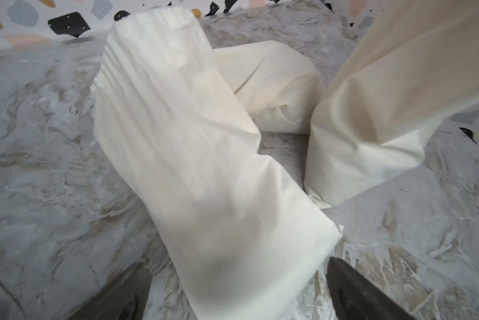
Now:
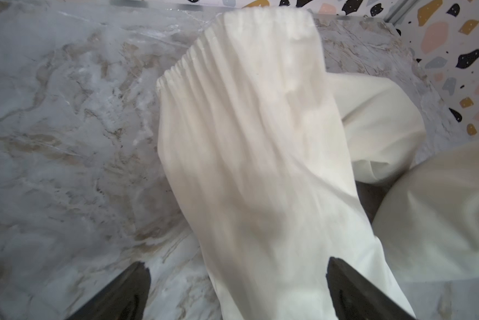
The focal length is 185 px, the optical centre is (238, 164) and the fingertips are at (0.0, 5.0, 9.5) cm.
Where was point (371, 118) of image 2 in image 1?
[265, 73]
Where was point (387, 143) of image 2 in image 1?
[280, 89]
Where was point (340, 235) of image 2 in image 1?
[227, 154]
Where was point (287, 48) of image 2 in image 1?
[172, 35]
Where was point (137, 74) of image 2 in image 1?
[89, 92]
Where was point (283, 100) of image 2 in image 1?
[177, 74]
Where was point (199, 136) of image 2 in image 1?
[124, 117]
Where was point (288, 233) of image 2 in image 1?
[190, 163]
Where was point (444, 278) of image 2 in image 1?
[361, 187]
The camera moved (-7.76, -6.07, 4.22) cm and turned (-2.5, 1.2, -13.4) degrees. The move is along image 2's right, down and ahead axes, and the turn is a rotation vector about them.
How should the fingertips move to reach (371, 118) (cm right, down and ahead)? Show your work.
Same point in image 1: (265, 73)
Lens distortion: small
With the camera's turn undone = (265, 73) rotated by (2.5, -1.2, 13.4) degrees = (283, 72)
Disparity in x = 283 − 371 = -88 px
Pixels from centre = 283 − 238 = 45 px
Depth = (focal length × move right − pixels from centre × move ahead) / disparity = (185 × (-7.76) − 45 × 4.22) / (-88) = (-1435.6 − 189.9) / (-88) = -1625.5 / (-88) = 18.5 cm
Right of the camera ≈ 13.3 cm
Down from the camera ≈ -4.3 cm
Offset = (right, down, depth) − fingertips = (13.3, -4.3, 18.5) − (0.0, 5.0, 9.5) = (13.3, -9.3, 9.0) cm
Between the fingers? no
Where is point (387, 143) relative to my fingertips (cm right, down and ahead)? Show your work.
Same point in image 1: (280, 89)
Lens distortion: small
With the camera's turn undone = (280, 89) rotated by (2.5, -1.2, 13.4) degrees = (294, 92)
Disparity in x = 294 − 387 = -93 px
Pixels from centre = 294 − 238 = 56 px
Depth = (focal length × move right − pixels from centre × move ahead) / disparity = (185 × (-7.76) − 56 × 4.22) / (-93) = (-1435.6 − 236.32) / (-93) = -1671.92 / (-93) = 18.0 cm
Right of the camera ≈ 14.5 cm
Down from the camera ≈ -1.9 cm
Offset = (right, down, depth) − fingertips = (14.5, -1.9, 18.0) − (0.0, 5.0, 9.5) = (14.5, -6.9, 8.5) cm
Between the fingers? no
